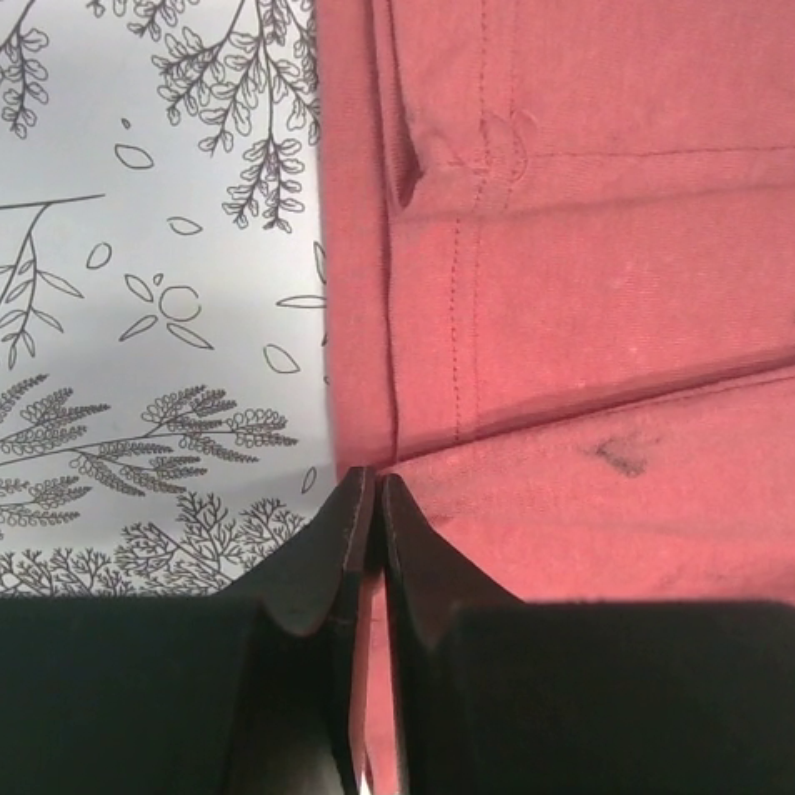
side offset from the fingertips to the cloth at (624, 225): right: 5.6 centimeters
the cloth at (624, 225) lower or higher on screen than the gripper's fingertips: higher
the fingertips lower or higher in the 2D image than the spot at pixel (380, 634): higher
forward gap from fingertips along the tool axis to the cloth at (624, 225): 4.3 centimeters
